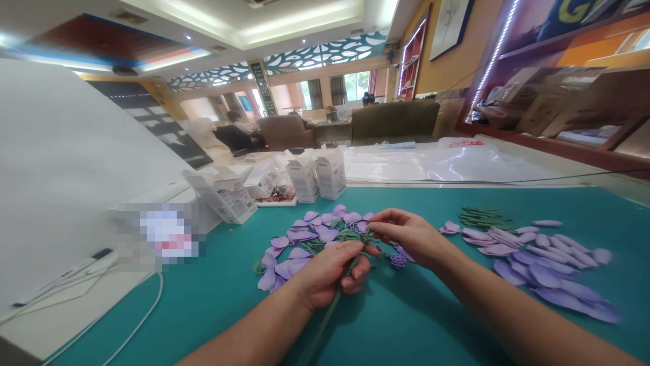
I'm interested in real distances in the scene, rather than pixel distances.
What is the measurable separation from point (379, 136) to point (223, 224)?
1.650 metres

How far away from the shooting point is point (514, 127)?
29.80 inches

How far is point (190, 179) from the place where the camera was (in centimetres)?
38.3

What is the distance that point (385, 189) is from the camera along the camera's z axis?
0.556 metres

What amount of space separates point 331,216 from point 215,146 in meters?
0.959

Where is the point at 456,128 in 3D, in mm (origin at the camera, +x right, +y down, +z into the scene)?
(1063, -586, 1279)

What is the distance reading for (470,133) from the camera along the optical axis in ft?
3.629

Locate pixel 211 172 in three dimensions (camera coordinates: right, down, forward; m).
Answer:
(-0.322, -0.042, 0.458)

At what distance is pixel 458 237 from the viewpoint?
35.6 cm

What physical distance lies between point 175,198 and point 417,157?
103.2 cm

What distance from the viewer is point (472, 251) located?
1.048ft

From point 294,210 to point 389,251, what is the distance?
302 millimetres

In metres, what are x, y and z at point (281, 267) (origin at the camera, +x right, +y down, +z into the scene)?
(-0.085, 0.224, 0.322)

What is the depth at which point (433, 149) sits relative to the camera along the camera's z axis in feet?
2.927

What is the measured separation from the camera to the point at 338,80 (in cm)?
521.6

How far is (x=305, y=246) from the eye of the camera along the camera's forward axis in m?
0.368

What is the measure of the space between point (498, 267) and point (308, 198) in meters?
0.449
